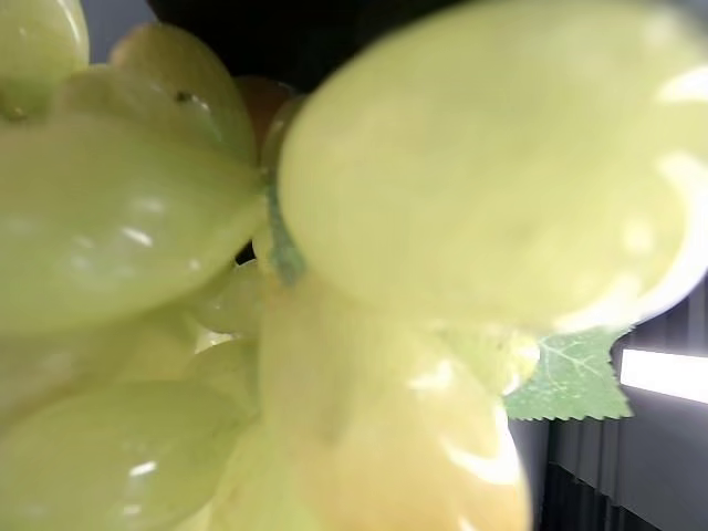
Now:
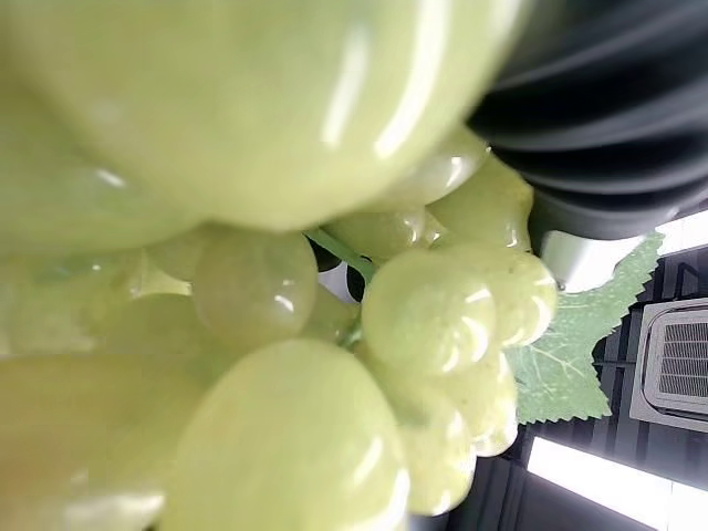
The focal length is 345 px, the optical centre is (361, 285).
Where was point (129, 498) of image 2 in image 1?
out of view
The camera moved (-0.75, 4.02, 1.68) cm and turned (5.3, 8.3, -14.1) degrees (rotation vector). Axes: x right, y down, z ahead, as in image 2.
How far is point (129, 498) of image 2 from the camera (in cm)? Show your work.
Same point in image 1: out of view, so can't triangulate
Depth ≈ 4.7 cm
